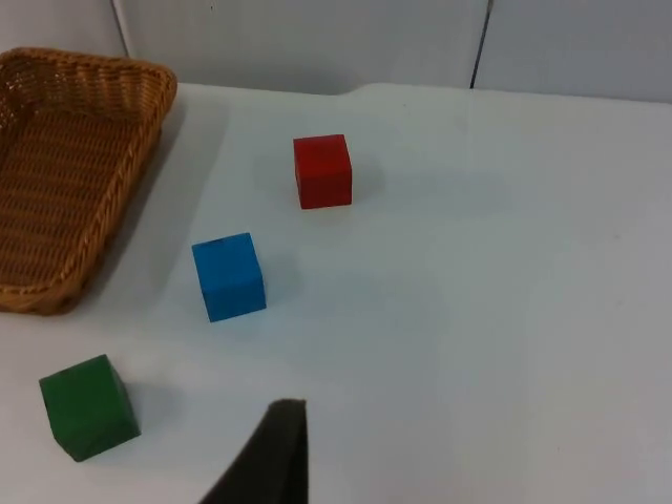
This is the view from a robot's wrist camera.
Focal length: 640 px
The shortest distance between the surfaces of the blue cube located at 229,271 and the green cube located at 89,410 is 8.4 cm.
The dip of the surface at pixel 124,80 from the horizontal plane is 70°.
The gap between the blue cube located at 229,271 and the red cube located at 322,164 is 7.6 cm.
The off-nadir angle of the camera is 37°.
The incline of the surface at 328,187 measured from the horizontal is 89°.
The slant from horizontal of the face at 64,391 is 1°.
